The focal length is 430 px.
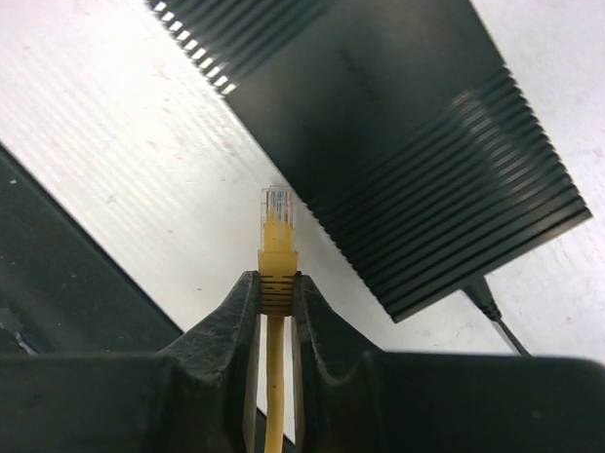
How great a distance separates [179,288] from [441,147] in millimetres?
113

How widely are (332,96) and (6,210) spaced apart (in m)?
0.14

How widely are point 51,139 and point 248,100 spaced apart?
0.08m

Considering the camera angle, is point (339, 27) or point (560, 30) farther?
point (560, 30)

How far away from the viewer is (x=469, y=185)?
0.12 m

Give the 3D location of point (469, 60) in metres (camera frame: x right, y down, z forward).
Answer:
(0.042, -0.042, 0.109)

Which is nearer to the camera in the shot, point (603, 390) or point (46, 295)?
point (603, 390)

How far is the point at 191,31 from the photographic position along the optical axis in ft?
0.37

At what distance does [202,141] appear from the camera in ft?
0.48

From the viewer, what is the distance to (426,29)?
4.22 inches

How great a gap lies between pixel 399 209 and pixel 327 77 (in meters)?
0.04

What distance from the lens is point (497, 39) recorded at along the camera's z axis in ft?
0.43

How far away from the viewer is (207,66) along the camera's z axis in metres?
0.11

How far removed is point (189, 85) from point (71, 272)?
0.09 meters

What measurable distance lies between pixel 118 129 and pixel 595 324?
193 millimetres

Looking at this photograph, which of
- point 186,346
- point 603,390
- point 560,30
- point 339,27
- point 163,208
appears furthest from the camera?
point 163,208

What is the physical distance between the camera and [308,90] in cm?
11.4

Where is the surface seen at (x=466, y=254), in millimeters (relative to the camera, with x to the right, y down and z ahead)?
(48, 8, 126)

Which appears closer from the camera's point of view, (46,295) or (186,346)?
(186,346)

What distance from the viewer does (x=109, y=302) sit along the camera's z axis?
6.87 inches

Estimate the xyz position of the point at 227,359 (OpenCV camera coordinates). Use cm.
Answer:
(-1.3, 2.3, 7.1)

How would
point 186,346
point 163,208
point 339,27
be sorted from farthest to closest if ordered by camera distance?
point 163,208, point 339,27, point 186,346

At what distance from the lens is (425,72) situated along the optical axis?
111mm
